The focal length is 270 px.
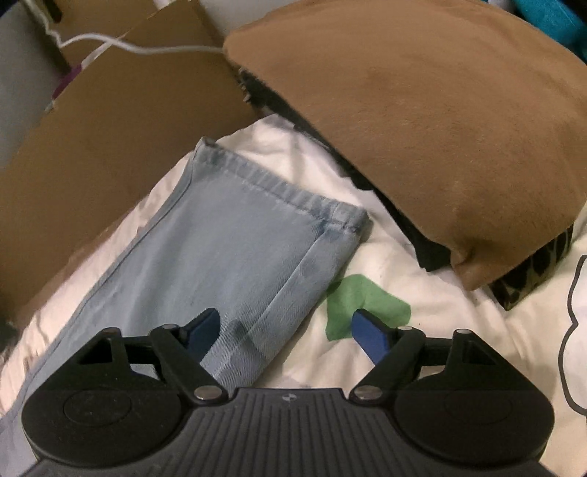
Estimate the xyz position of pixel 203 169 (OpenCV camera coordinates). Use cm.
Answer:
(-8.2, -7.4, 22.7)

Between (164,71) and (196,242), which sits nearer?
(196,242)

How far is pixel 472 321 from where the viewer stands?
0.343 feet

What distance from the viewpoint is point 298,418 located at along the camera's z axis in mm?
50

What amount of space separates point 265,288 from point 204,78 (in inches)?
10.50

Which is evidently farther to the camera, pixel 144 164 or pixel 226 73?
pixel 144 164

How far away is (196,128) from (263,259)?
238mm

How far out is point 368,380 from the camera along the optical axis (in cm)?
6.2

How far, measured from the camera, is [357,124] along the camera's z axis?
0.111 meters

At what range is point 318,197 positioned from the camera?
17.1cm

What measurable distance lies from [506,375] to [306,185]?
0.543 feet

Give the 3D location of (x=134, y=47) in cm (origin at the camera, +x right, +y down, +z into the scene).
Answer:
(-17.6, -22.5, 19.6)

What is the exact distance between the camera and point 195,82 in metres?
0.263

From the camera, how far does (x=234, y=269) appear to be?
169 mm

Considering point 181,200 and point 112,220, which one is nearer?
point 181,200

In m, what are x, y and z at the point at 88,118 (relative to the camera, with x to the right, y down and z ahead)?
(-0.253, -0.164, 0.234)

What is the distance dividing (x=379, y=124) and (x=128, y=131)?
0.310 metres

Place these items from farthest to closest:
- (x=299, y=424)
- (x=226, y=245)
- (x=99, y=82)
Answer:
(x=99, y=82) > (x=226, y=245) > (x=299, y=424)

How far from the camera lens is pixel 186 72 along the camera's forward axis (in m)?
0.249

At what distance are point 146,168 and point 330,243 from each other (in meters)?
0.290

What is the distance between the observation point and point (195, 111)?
28.9cm

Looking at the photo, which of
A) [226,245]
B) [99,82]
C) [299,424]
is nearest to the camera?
[299,424]

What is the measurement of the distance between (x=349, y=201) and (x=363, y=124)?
0.062m
